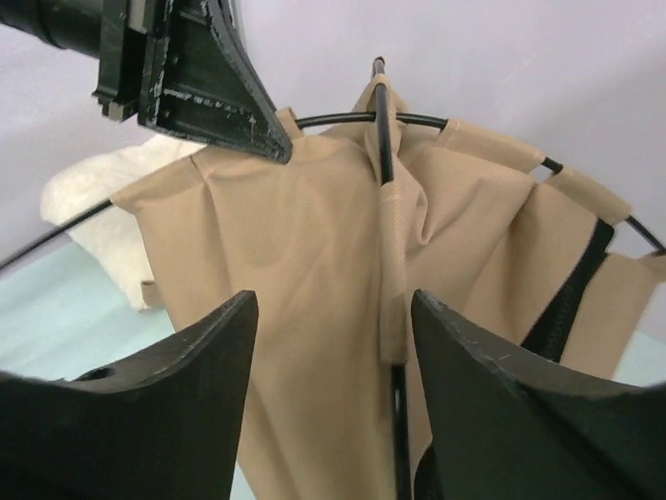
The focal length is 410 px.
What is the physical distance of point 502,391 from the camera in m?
0.07

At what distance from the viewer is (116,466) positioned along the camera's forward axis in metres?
0.06

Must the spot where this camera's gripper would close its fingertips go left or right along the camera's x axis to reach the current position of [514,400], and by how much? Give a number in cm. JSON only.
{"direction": "right", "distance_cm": 3.0}

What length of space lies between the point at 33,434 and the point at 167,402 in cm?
2.8

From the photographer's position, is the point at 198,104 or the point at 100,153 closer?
the point at 198,104

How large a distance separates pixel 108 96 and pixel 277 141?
0.09 meters

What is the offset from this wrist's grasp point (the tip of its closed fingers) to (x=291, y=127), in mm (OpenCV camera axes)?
(-28, -96, 109)

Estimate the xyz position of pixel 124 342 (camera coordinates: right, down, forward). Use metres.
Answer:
(-0.318, 0.133, 0.603)

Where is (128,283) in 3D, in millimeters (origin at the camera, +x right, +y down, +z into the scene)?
(-309, 46, 597)

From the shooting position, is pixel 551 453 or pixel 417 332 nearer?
pixel 551 453

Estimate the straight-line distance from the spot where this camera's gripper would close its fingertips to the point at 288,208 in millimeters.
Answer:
103

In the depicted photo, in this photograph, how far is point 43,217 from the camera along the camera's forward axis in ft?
2.35

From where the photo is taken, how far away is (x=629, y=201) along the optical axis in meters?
0.53

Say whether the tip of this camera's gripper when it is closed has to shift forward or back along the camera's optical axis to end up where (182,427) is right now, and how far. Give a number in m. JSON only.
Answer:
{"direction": "back", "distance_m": 0.071}

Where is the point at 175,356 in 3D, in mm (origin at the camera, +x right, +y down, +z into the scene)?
(-35, 22, 86)

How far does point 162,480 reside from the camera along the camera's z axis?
2.92 inches

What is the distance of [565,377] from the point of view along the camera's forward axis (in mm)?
71

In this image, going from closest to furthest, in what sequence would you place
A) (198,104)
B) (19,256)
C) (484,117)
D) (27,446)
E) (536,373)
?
(27,446) → (536,373) → (198,104) → (484,117) → (19,256)

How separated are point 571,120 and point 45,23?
22.13 inches

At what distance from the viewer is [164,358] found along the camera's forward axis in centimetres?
8.5

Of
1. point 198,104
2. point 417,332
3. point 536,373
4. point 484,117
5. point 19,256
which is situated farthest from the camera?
point 19,256

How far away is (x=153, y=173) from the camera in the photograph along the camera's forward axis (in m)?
0.26

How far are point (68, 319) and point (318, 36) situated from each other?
63.2 centimetres

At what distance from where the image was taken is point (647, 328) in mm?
605

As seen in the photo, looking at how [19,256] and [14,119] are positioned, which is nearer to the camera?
[14,119]

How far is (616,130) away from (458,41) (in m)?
0.24
